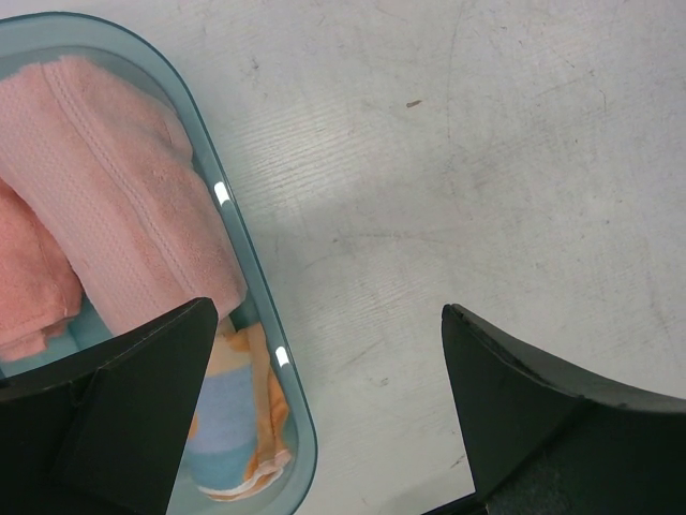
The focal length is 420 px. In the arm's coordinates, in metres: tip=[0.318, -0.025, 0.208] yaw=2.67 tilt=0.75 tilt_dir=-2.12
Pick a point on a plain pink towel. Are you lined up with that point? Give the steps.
Plain pink towel: pixel (97, 155)
Where the gripper would land if lowered vertically: (321, 249)
Gap right in the picture: about -0.134 m
Gap up in the picture: about 0.064 m
Picture right, in the arm's axes = (cos(yaw), sin(yaw)) = (cos(2.67), sin(2.67)) = (-0.891, 0.454)
Picture up, in the arm's axes = (-sin(yaw), cos(yaw)) = (-0.454, -0.891)
Move = gap right * picture right + gap up * picture up = -0.134 * (-0.891, 0.454) + 0.064 * (-0.454, -0.891) = (0.090, -0.118) m
New position = tip + move = (0.318, -0.025) + (0.090, -0.118) = (0.408, -0.143) m
Distance to move = sqrt(0.090^2 + (-0.118)^2) = 0.148 m
Lined up (within 0.02 m)? 0.148 >= 0.02, so no
